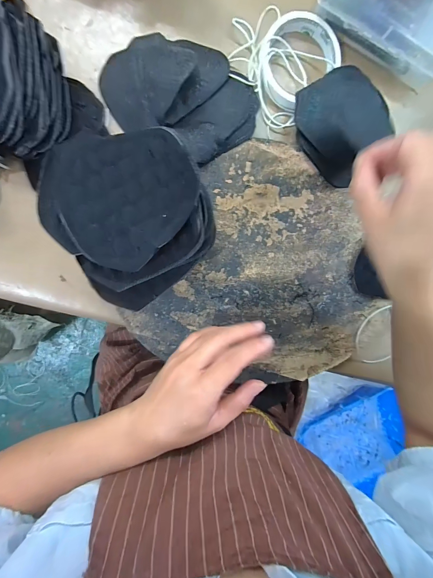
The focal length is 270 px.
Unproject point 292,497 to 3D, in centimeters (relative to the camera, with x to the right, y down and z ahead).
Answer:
(6.4, 17.5, 22.3)

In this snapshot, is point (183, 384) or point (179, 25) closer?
point (183, 384)

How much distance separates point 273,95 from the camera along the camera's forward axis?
30.3 centimetres

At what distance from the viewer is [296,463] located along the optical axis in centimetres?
26.0

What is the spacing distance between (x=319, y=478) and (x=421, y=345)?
162 mm

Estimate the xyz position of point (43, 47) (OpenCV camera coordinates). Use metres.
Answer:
(-0.156, -0.217, 0.239)

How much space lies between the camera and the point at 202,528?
190 millimetres

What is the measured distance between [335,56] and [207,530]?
1.514ft

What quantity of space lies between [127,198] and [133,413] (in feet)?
0.626

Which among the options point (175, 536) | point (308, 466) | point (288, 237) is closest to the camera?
point (175, 536)

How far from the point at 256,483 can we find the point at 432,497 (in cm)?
15.5

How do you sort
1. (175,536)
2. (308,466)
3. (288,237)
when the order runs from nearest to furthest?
(175,536)
(308,466)
(288,237)

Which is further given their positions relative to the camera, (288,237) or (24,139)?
(288,237)

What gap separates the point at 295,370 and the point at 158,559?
229mm

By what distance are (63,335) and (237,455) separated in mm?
938

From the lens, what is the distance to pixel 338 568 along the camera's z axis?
0.599 ft

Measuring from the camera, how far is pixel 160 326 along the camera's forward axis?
31.3 centimetres

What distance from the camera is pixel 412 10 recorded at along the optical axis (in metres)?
0.267

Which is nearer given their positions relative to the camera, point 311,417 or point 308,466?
point 308,466

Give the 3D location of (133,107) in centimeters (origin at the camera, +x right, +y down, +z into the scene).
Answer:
(-8.7, -18.9, 27.8)

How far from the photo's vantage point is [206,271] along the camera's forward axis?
0.313 m

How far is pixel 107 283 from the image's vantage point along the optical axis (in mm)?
218

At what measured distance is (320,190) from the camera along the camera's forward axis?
317 mm
